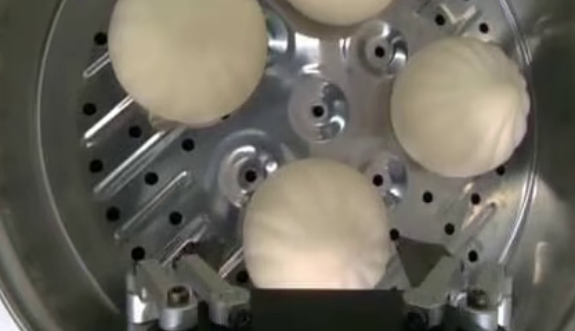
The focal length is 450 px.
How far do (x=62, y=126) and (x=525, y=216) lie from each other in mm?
248

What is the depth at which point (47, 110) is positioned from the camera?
0.699 ft

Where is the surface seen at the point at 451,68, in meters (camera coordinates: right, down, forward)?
(0.080, -0.048, 0.219)

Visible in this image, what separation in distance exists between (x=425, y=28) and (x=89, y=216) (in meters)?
0.20

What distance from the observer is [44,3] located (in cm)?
20.3

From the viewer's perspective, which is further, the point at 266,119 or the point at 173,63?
the point at 266,119

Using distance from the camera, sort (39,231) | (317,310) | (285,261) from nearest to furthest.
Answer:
(317,310) < (39,231) < (285,261)

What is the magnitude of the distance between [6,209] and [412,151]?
0.19 metres

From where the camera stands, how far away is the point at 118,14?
0.20 meters

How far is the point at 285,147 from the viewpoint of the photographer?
239 mm

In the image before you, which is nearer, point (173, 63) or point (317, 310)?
point (317, 310)

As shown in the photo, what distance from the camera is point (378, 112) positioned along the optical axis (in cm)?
24.7

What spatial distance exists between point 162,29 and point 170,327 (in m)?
0.12

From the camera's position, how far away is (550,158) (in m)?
0.24

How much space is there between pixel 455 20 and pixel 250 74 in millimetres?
127

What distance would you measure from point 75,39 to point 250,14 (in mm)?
89

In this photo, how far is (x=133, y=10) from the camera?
7.69 inches

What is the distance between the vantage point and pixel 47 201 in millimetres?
206

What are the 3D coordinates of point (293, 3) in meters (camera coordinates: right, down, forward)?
(0.003, -0.083, 0.227)

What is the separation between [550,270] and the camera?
0.720 feet

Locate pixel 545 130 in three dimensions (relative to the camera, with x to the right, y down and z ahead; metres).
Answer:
(0.137, -0.018, 0.238)

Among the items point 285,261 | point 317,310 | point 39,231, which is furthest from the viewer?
point 285,261

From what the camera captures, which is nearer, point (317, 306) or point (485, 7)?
point (317, 306)
